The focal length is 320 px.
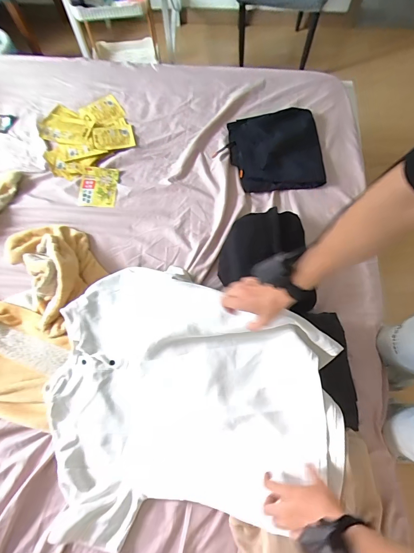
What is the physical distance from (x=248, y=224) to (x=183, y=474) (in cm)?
59.5

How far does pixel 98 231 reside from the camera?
914 mm

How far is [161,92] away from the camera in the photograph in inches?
41.83

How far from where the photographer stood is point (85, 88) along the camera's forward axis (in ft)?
3.60

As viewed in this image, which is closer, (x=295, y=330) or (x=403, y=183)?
(x=403, y=183)

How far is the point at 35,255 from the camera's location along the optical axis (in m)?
0.84

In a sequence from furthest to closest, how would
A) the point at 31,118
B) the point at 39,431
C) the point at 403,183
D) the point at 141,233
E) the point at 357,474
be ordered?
the point at 31,118
the point at 141,233
the point at 39,431
the point at 357,474
the point at 403,183

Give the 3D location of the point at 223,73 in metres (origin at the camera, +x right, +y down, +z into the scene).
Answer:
(0.056, -0.677, 1.071)

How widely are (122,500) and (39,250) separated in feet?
2.08

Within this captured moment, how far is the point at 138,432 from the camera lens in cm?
69.7

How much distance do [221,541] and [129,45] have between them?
1734mm

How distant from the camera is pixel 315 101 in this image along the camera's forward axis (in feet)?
3.37

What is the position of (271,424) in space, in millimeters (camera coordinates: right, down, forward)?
(132, 305, 661)

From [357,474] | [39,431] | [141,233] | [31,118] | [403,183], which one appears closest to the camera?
[403,183]

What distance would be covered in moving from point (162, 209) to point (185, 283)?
0.29 meters

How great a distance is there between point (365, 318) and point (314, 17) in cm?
160.8

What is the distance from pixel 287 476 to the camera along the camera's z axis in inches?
23.21

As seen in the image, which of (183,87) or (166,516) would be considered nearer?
(166,516)

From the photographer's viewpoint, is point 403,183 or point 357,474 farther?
point 357,474

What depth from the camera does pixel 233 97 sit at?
1.07 m

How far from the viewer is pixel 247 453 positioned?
65.3 centimetres

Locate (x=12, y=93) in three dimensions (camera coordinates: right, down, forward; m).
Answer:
(-0.668, -0.625, 1.099)

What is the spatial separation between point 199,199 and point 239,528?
783 mm
